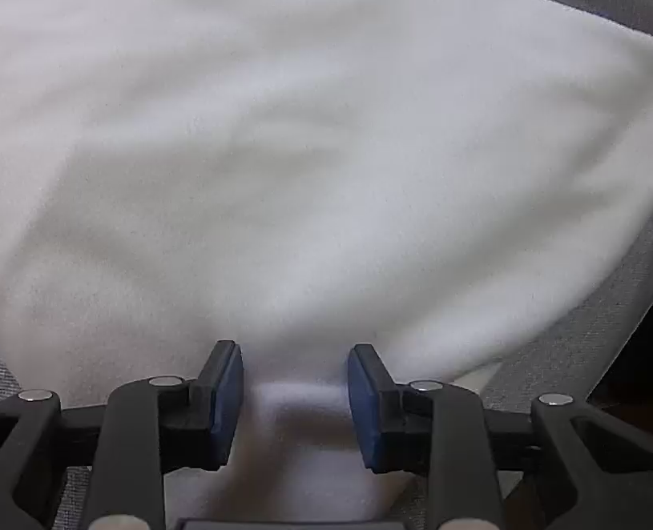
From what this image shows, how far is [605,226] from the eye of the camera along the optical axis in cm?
17.1

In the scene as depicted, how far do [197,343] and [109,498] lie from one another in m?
0.070

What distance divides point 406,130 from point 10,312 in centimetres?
11.3

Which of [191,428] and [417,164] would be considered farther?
[417,164]

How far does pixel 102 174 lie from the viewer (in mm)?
133

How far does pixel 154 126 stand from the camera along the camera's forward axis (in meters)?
0.141

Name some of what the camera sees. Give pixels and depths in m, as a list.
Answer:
- folded white garment [232, 79]: 0.154 m

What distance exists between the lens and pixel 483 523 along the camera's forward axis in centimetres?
6.5

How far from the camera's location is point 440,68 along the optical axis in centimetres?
17.0

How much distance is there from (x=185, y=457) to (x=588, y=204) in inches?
5.33

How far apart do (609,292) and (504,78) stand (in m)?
0.095

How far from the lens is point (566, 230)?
167 mm

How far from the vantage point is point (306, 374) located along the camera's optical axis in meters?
0.144

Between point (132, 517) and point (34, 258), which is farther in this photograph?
point (34, 258)

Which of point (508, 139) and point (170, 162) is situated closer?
point (170, 162)

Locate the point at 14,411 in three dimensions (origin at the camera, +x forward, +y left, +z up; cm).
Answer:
(8.7, 5.0, -2.5)

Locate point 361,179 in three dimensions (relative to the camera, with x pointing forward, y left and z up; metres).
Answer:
(0.155, -0.009, 0.022)

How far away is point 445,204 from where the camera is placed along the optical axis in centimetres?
15.7
